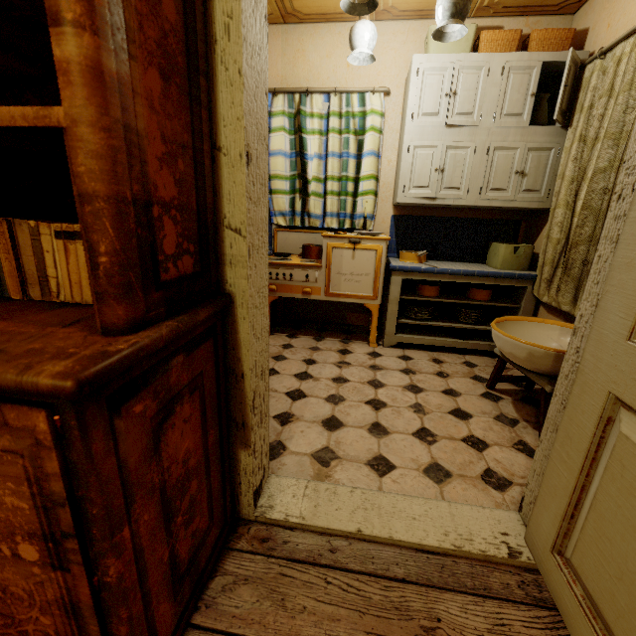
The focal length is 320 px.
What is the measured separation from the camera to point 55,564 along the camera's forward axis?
65cm

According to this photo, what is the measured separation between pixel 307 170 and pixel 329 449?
2.68 metres

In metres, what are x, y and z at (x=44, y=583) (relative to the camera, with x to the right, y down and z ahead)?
(-0.59, 0.57, 0.68)

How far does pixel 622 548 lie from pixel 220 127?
5.04 feet

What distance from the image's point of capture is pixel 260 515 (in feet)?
4.26

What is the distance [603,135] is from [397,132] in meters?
1.66

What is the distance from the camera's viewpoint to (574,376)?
1087 mm

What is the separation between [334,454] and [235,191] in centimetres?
138

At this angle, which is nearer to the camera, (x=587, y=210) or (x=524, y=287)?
(x=587, y=210)

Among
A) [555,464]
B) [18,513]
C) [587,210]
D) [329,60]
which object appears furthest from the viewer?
[329,60]

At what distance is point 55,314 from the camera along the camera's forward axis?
74 cm

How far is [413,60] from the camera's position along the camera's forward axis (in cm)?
255

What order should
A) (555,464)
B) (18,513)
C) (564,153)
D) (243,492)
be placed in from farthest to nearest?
(564,153) → (243,492) → (555,464) → (18,513)

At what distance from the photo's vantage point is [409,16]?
282 centimetres

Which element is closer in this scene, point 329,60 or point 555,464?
point 555,464

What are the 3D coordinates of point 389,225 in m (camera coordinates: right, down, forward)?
(0.76, -0.99, 3.39)

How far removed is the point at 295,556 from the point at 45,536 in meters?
0.84

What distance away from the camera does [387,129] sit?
10.3ft

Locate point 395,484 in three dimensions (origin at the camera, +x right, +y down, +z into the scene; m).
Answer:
(0.37, 0.80, 1.52)

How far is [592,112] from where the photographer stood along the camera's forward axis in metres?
2.22

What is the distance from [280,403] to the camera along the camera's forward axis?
2125 millimetres

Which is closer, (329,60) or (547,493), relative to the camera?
(547,493)

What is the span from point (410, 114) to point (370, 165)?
58 cm
